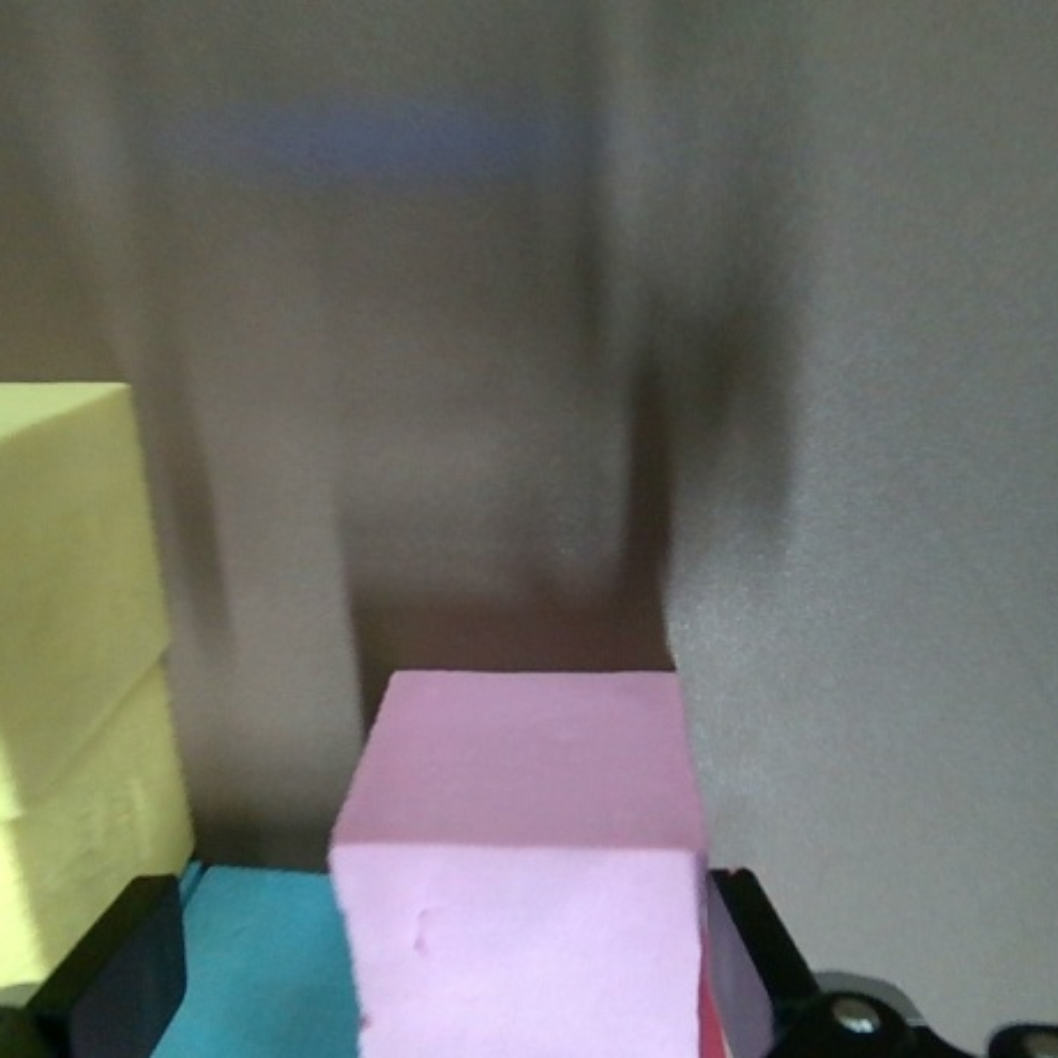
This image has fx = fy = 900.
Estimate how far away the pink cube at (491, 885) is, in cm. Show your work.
True span: about 6.1 cm
Opposite edges: (334, 882), (701, 890)
Span in pixels = sqrt((701 - 334)^2 + (890 - 882)^2) = 367 px
Depth = focal length * true span / span in pixels = 900 * 6.1 / 367 = 15.0 cm
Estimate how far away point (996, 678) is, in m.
0.19
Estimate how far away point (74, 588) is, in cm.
16.0
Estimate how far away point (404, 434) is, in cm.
18.1
